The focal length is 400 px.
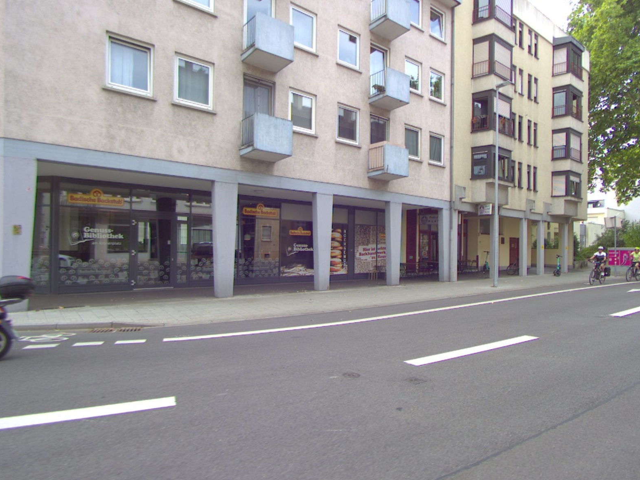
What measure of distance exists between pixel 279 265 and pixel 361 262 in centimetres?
471

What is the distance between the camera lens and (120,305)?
999cm

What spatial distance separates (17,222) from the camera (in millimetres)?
9074

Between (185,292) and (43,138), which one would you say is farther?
(185,292)

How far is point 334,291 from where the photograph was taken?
13778 millimetres

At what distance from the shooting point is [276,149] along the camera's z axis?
12189 millimetres

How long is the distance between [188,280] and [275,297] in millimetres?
4221

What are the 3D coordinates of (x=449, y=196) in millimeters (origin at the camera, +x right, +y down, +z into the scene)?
(6218, -2002, 19221)

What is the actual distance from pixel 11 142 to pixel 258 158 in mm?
6285

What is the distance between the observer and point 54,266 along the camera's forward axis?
39.3 feet

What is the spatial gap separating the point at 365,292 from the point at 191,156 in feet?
22.7

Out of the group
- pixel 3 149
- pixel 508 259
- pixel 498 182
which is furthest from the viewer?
pixel 508 259

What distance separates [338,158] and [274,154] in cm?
317

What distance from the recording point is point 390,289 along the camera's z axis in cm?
1476

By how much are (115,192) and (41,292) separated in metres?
10.6

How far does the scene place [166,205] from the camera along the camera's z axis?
1655 centimetres

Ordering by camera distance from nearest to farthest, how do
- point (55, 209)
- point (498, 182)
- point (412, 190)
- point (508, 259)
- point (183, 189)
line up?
point (55, 209) → point (183, 189) → point (412, 190) → point (498, 182) → point (508, 259)

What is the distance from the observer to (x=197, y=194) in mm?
16437

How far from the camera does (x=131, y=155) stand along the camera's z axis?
416 inches

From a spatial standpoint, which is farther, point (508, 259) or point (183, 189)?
point (508, 259)

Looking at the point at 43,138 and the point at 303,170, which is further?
the point at 303,170

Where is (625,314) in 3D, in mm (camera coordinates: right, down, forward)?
(6875, 1615, 9018)

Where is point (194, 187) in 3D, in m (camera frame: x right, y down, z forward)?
(-4.56, -1.83, 14.65)
